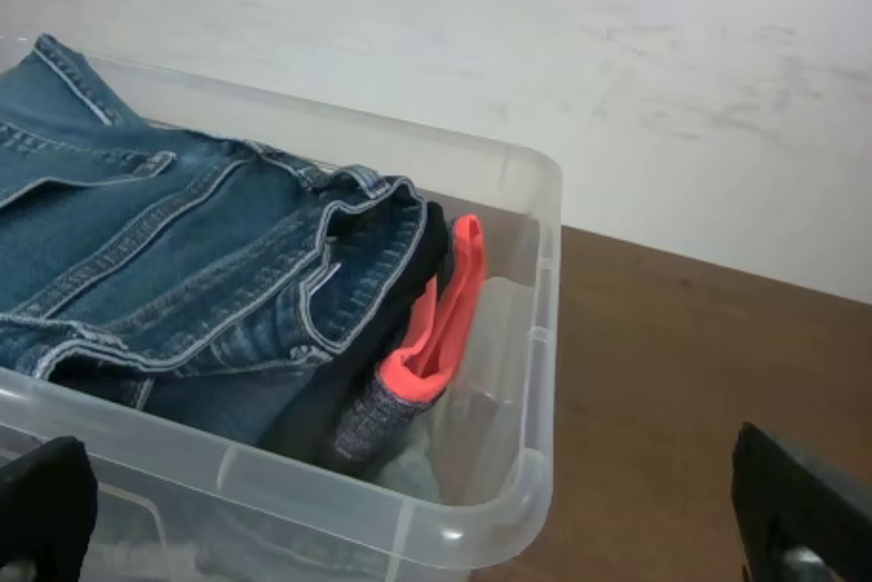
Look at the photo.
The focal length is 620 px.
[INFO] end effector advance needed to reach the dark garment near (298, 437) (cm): 10.1
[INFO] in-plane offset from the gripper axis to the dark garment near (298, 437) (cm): left by 3.3, then down by 8.5
